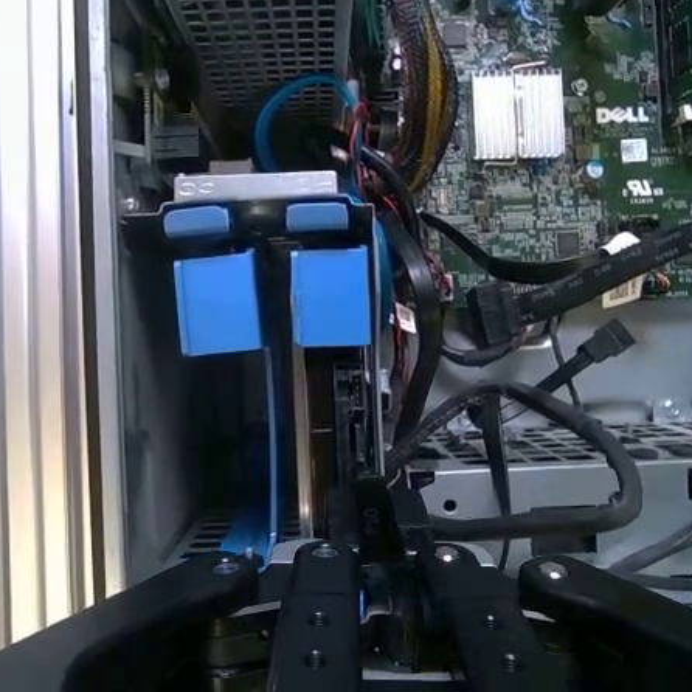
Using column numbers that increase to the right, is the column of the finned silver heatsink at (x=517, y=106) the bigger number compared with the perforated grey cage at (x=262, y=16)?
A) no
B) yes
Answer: B
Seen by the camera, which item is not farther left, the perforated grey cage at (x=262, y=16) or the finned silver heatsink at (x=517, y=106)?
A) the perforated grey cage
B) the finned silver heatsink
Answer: B
